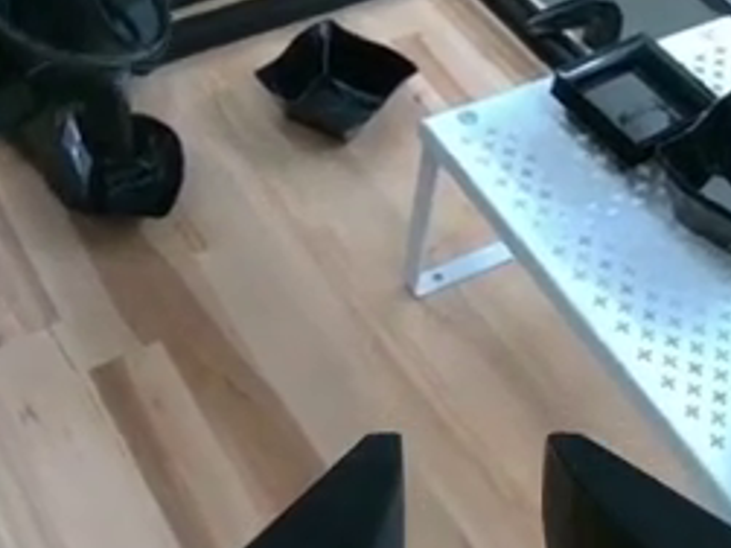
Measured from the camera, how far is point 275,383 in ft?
1.809

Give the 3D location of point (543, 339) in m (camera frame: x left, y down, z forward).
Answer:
(-0.110, 0.041, 0.581)

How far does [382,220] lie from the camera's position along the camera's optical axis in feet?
2.079

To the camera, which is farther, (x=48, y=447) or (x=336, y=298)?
(x=336, y=298)

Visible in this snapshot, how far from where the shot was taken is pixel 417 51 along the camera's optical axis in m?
0.740

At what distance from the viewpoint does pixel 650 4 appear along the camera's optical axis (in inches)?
90.81

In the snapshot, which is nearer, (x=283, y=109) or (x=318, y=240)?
(x=318, y=240)

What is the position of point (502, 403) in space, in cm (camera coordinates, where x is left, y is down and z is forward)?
(-8.0, 7.6, 55.1)

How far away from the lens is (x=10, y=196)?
62.8 cm

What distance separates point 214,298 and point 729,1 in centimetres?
212.4

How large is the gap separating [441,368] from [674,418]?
192 millimetres

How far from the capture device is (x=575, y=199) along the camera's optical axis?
0.465 meters

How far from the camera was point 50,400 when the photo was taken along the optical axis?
1.757ft

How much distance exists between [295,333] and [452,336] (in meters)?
0.095

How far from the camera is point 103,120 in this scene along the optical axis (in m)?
0.554

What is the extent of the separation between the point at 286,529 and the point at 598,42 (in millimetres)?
721

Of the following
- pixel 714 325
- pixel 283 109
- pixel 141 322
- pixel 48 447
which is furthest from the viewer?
pixel 283 109

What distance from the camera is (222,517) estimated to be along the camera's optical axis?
0.498 metres

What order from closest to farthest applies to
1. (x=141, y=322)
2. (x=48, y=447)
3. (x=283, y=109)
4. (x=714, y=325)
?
(x=714, y=325) → (x=48, y=447) → (x=141, y=322) → (x=283, y=109)

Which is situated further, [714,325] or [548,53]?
[548,53]

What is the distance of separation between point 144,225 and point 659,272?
1.094ft

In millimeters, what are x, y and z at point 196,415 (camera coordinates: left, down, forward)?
(94, 80, 535)

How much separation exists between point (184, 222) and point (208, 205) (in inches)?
0.82
